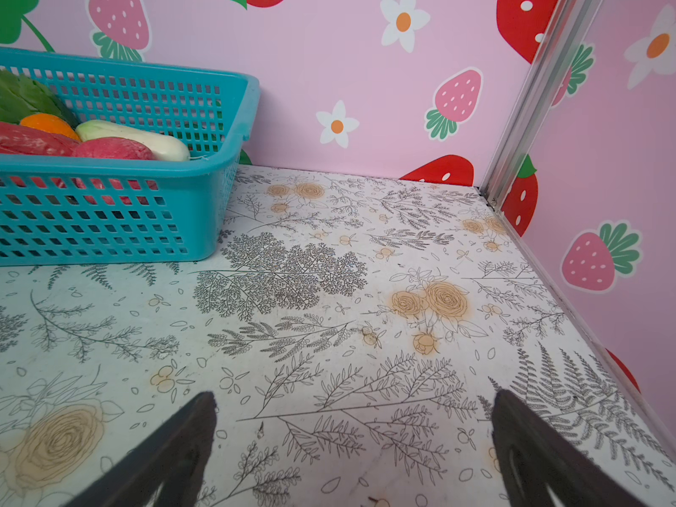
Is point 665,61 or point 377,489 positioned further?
point 665,61

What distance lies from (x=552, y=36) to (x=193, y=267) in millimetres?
501

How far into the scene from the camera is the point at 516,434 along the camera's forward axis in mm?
79

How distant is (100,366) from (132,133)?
0.258 meters

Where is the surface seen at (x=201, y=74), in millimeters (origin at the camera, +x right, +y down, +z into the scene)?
(-169, -210, 363)

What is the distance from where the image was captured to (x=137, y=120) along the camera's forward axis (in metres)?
0.379

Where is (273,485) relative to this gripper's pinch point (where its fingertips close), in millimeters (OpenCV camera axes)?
(-39, 70, 64)

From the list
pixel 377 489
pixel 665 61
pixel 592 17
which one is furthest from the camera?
pixel 592 17

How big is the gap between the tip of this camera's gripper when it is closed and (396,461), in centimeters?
10.7

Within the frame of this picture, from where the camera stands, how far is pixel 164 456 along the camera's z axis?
74 mm

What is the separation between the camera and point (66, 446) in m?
0.168

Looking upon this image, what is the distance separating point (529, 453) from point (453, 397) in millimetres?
139

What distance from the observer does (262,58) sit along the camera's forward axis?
380mm

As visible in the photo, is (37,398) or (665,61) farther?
(665,61)

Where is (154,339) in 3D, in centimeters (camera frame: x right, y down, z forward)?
(-13.1, 5.8, 21.5)

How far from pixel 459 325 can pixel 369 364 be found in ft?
0.303

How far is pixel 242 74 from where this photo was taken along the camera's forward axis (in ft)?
1.214

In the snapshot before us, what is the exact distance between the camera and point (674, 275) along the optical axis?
23.0 cm

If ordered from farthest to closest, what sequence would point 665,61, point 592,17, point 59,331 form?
point 592,17, point 665,61, point 59,331

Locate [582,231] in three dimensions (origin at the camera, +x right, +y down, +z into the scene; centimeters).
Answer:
(29.2, -2.5, 32.1)

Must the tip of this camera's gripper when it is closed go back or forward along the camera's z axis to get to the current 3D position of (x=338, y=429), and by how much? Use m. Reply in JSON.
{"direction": "forward", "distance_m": 0.086}

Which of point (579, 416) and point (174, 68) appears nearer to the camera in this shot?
point (579, 416)

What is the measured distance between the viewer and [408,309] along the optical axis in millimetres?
255

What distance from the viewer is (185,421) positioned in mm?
83

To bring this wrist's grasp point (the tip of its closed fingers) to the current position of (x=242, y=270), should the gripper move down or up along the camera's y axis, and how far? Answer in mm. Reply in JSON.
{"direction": "up", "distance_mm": 34}

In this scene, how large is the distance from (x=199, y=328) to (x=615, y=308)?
39.9 cm

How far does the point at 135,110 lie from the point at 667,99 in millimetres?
575
